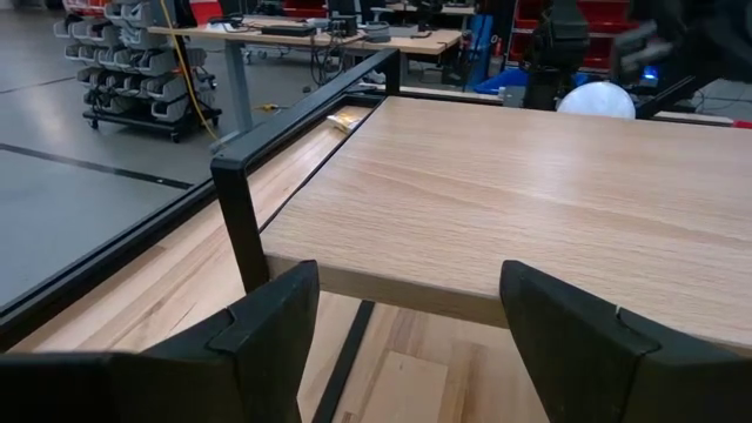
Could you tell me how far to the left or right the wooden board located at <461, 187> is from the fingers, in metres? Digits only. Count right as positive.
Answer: 0.027
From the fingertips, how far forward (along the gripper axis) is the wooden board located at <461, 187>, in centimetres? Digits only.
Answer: 7.3
